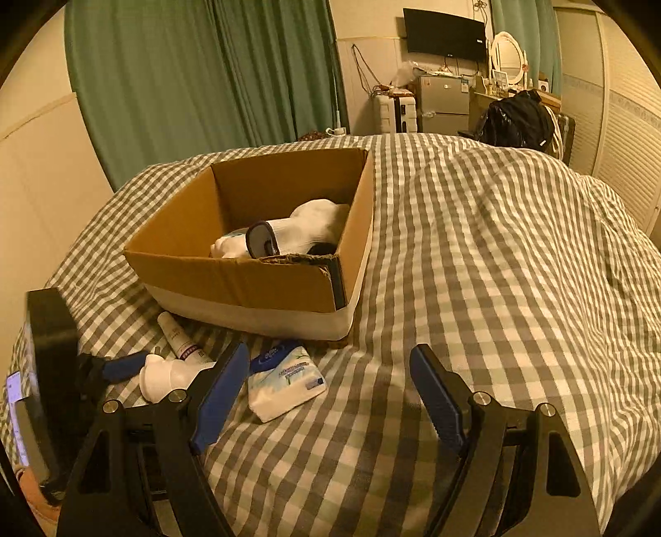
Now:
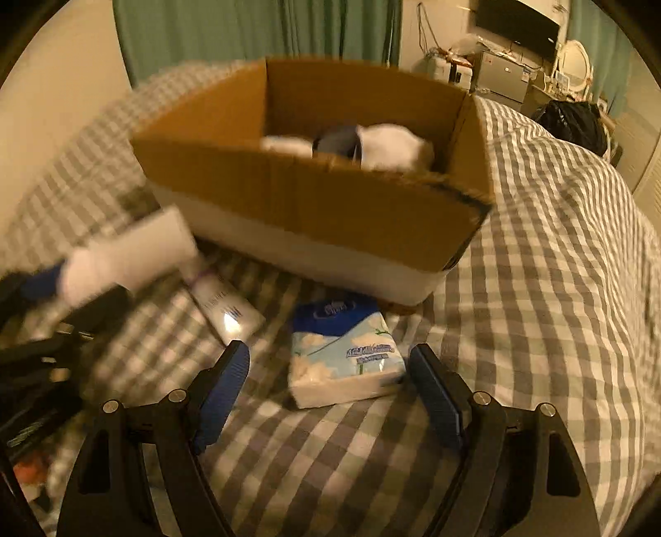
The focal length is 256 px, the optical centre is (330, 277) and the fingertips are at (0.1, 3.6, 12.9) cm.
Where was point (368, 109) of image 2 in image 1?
[295, 189]
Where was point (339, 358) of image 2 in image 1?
[275, 379]
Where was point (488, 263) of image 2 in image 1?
[397, 293]
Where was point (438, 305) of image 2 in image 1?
[362, 335]
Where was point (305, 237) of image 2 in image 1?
[245, 307]
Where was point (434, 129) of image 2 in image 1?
[348, 191]
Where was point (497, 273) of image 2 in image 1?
[403, 300]
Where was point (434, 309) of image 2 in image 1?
[359, 339]
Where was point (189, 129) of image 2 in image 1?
[163, 236]
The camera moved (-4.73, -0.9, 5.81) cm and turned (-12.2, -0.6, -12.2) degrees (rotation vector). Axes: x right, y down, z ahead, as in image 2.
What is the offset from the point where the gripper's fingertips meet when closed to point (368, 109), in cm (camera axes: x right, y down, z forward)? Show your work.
Same point in image 1: (295, 189)
Lens distortion: too large to triangulate
Estimated depth ≈ 21.6 cm
Right of the camera ≈ 3.9 cm
Down from the camera ≈ -17.0 cm
From the fingertips = (right, down, depth) - fingertips = (3.9, -17.0, 21.6) - (0.1, 3.6, 12.9) = (3.8, -20.6, 8.7) cm
Between the fingers? no
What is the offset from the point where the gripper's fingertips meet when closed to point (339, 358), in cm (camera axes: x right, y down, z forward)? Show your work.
Same point in image 1: (275, 379)
Lens distortion: too large to triangulate
Estimated depth ≈ 11.3 cm
Right of the camera = (x - centre x) × depth / focal length = (339 - 330) × 11.3 / 256 = 0.4 cm
Down from the camera = (y - centre y) × depth / focal length = (358 - 277) × 11.3 / 256 = 3.6 cm
From the fingertips = (right, down, depth) - fingertips = (0.4, 3.6, 11.3) - (0.1, 3.6, 12.9) = (0.3, 0.0, -1.6) cm
Between the fingers? yes
